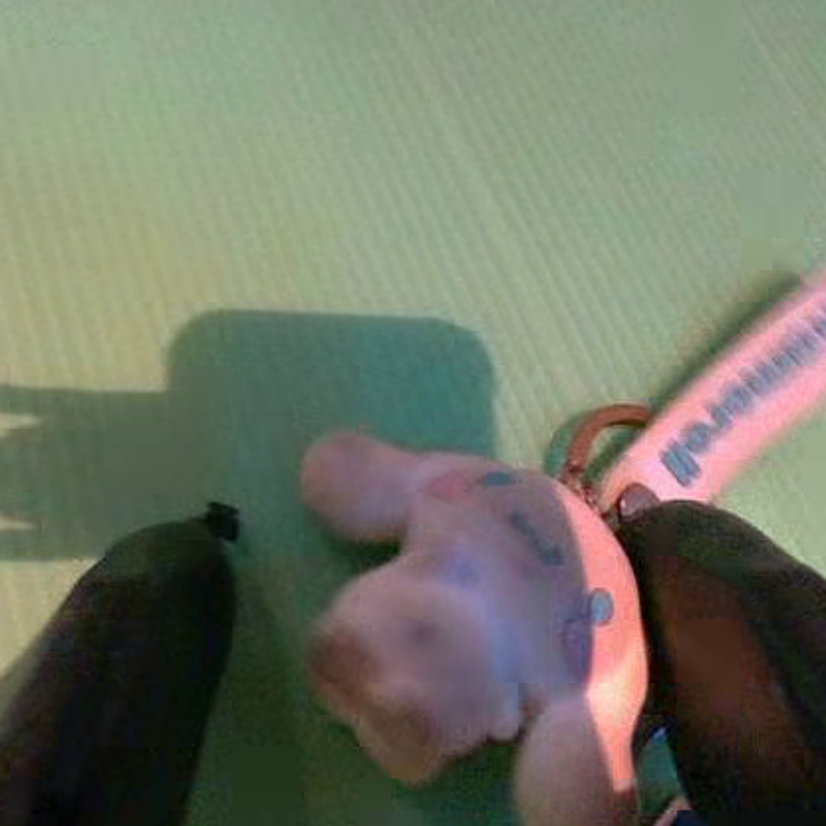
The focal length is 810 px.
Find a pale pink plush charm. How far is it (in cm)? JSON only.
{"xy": [499, 634], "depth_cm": 8.7}
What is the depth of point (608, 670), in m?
0.084
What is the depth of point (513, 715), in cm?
8.6
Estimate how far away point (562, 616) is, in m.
0.086
